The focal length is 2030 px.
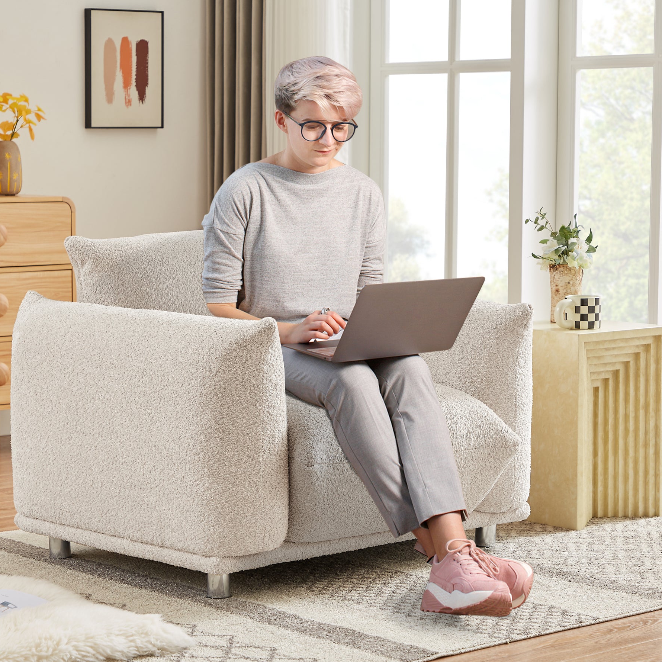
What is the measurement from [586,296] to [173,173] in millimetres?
2973

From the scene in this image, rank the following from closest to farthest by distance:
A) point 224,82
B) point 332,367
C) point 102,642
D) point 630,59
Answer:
point 102,642
point 332,367
point 630,59
point 224,82

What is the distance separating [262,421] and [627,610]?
79 centimetres

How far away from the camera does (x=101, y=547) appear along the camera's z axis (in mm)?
4275

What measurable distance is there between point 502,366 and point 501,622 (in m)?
0.96

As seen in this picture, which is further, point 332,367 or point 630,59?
point 630,59

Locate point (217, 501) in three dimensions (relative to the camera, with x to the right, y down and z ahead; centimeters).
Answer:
(-21, 32, 385)

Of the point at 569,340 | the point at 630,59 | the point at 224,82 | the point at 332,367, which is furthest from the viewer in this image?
the point at 224,82

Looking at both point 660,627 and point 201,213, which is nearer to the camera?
point 660,627

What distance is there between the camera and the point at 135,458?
4.07m

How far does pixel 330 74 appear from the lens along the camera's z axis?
4374 millimetres

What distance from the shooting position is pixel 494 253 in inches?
275

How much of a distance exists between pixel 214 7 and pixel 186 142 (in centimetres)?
53

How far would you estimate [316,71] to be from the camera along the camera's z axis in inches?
172

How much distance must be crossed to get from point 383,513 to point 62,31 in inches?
152

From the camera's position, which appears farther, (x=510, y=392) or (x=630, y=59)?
(x=630, y=59)

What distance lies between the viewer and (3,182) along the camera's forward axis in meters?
6.69

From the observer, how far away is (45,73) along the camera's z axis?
285 inches

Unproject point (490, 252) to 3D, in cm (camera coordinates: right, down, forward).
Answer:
(55, -27, 700)

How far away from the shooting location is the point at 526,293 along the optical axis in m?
6.55

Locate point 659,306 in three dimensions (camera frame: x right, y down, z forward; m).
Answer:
(1.02, -0.08, 6.29)

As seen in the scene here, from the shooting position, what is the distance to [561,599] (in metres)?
4.01

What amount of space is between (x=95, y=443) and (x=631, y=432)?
65.9 inches
